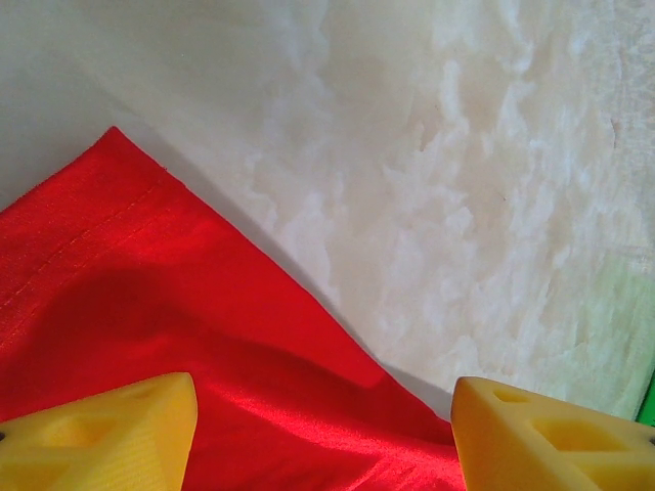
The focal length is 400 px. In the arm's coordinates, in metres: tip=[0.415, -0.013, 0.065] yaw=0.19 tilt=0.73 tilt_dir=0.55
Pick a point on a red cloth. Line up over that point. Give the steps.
Red cloth: at (130, 285)
Where the gripper would land: (234, 333)
Gap right in the picture ≈ -0.029 m
Gap up in the picture ≈ 0.021 m
Picture right, in the arm's axes = (cos(yaw), sin(yaw)) = (cos(0.19), sin(0.19)) = (0.982, 0.189)
Picture up, in the arm's axes = (-sin(yaw), cos(yaw)) = (-0.189, 0.982)
Move = gap right · picture right + gap up · picture up = -0.029 · (0.982, 0.189) + 0.021 · (-0.189, 0.982) = (-0.032, 0.015) m
Goal = tip + move = (0.415, -0.013) + (-0.032, 0.015) = (0.383, 0.002) m
Length of the move = √((-0.032)² + 0.015²) = 0.035 m
Lined up to begin with (within 0.02 m)? 0.035 ≥ 0.02, so no
